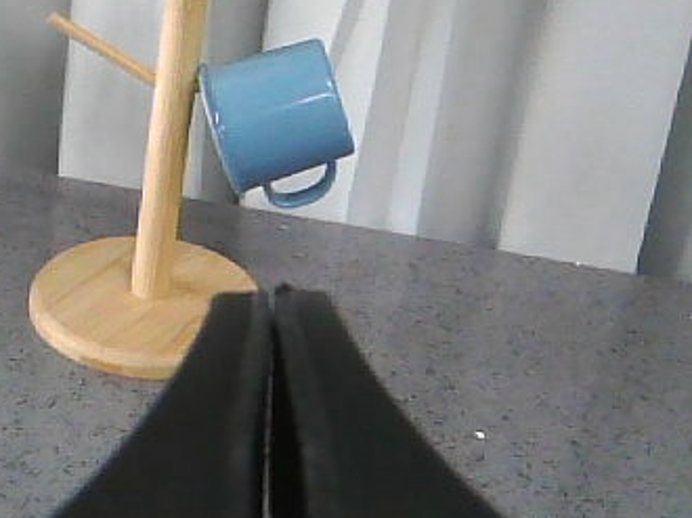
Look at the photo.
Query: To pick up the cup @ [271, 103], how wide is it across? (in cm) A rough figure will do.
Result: I'd estimate 7 cm.
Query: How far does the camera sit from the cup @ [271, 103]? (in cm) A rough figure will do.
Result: 52 cm from the camera.
